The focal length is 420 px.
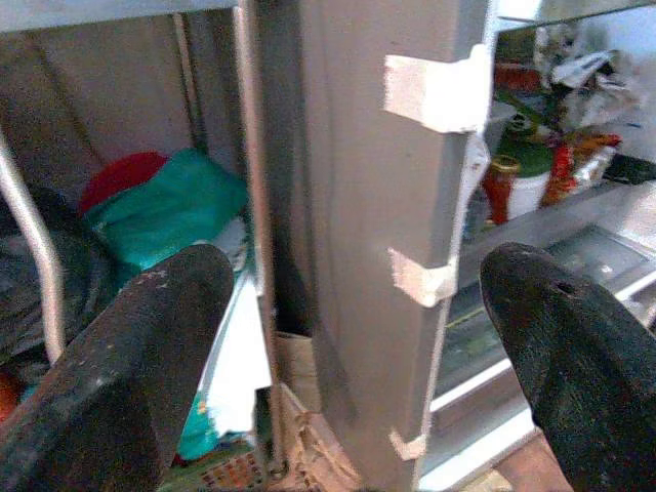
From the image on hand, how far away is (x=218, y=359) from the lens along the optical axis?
432mm

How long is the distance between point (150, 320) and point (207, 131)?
0.672 m

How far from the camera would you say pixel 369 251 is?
379 millimetres

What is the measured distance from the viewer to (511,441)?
2.335 ft

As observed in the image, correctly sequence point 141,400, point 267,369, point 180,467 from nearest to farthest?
point 141,400 → point 267,369 → point 180,467

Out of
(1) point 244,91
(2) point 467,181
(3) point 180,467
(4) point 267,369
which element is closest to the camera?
(2) point 467,181

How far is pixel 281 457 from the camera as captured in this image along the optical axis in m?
0.709

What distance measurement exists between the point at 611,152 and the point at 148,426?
70.7 centimetres

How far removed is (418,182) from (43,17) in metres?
0.262

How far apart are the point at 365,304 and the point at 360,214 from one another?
0.356ft

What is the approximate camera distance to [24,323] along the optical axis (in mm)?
353

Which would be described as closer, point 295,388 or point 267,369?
point 267,369

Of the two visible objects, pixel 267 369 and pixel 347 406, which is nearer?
pixel 267 369

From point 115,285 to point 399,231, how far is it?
31.5 cm

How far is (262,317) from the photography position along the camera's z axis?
50.0 centimetres

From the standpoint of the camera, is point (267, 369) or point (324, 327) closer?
point (267, 369)

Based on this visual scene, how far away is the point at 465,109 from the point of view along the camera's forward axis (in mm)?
237

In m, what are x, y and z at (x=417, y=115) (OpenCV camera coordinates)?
(0.053, -0.078, 0.249)

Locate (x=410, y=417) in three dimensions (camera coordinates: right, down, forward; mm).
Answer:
(84, 183, 432)

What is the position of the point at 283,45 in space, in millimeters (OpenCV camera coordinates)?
(-44, -185, 384)

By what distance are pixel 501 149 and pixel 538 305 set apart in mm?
544

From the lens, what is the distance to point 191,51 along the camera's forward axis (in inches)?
24.05

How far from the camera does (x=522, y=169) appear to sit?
558 mm
